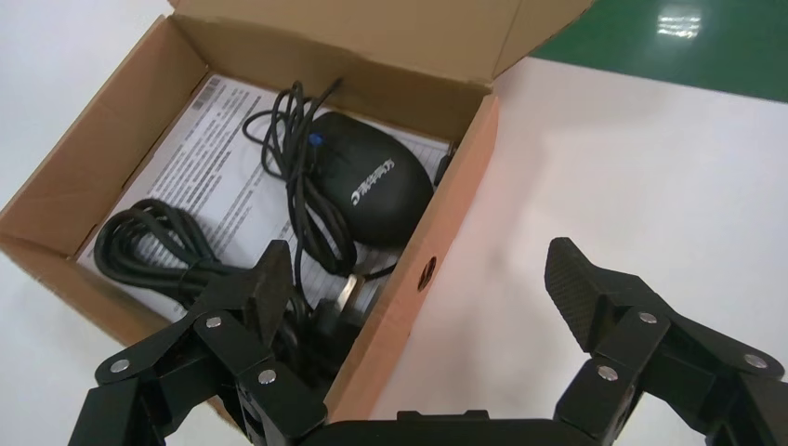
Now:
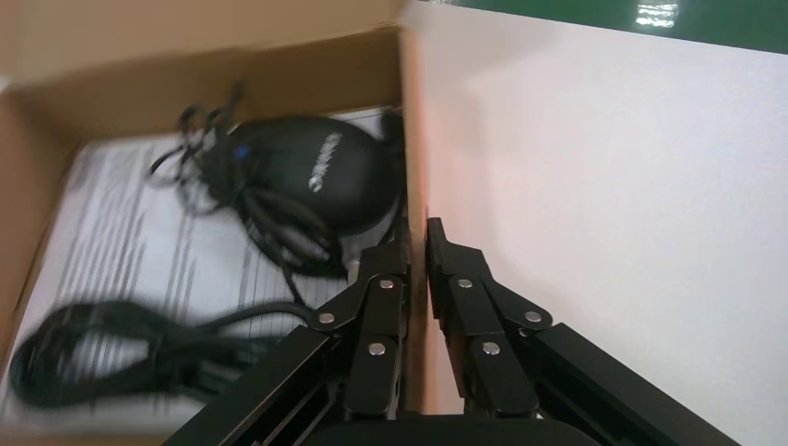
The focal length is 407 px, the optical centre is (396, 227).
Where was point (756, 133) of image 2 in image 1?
[745, 183]
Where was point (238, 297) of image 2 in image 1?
hidden
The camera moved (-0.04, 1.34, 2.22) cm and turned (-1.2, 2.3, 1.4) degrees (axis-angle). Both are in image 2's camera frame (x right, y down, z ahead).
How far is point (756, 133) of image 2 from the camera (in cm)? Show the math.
In image 1: (745, 183)
Lens distortion: small
With the camera's turn undone = (745, 183) rotated by (1.2, -2.3, -1.4) degrees = (717, 168)
Disparity in x = 717 - 756 = -39 px
Pixels from centre = 717 - 396 = 321 px
Depth = (focal length · move right - pixels from centre · move ahead) / disparity = (407 · (-0.04) - 321 · 2.22) / (-39) = (-16.28 - 712.62) / (-39) = -728.9 / (-39) = 18.7 cm
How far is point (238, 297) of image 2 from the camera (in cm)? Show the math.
In image 1: hidden, so can't triangulate
Depth ≈ 20.5 cm
